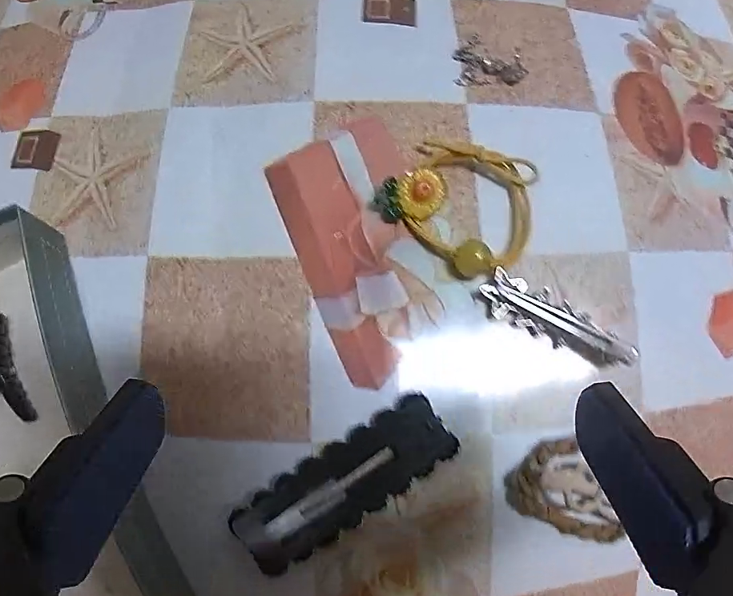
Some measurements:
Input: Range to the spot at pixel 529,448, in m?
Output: Roughly 0.168 meters.
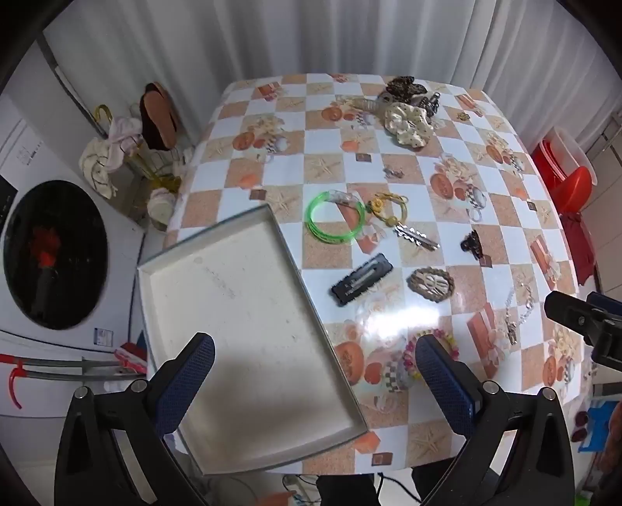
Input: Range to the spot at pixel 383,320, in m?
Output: Roughly 0.271 meters.
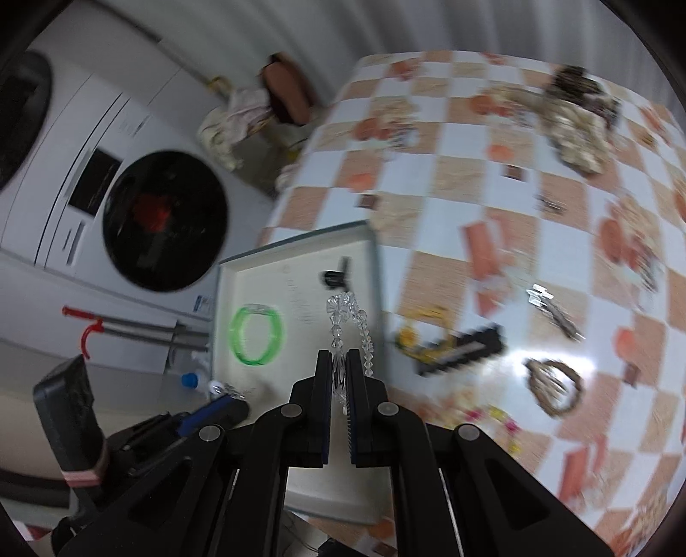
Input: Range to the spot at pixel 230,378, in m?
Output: Roughly 0.312 meters.
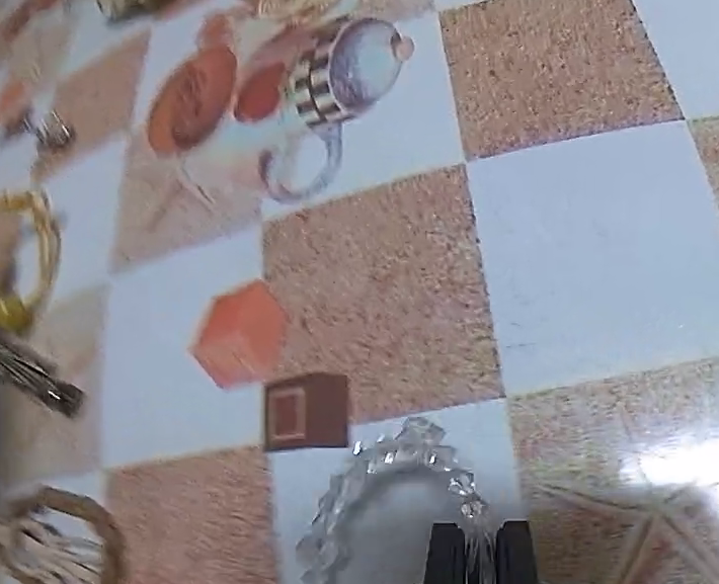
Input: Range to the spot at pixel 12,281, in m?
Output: Roughly 0.240 meters.
